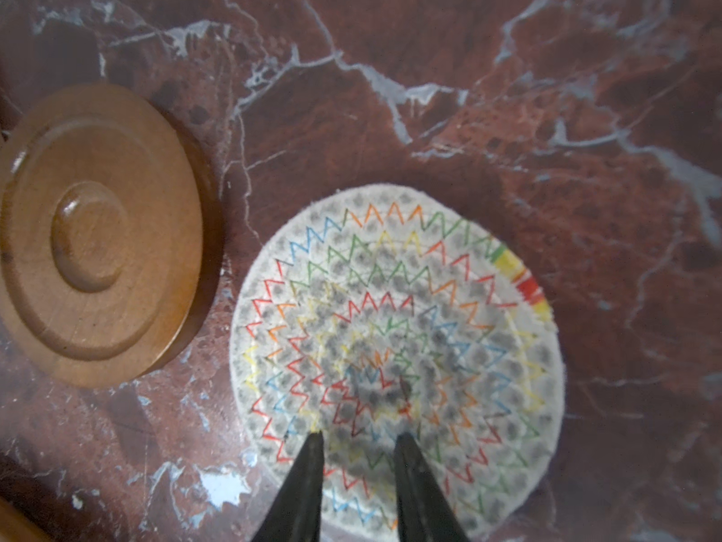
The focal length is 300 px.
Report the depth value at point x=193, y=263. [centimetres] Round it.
approximately 11 centimetres
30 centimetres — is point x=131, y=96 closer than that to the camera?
yes
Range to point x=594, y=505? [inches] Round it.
approximately 4 inches
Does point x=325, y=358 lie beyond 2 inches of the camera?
yes
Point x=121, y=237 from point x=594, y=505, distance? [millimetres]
approximately 179 millimetres
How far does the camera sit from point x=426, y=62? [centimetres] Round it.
approximately 10 centimetres
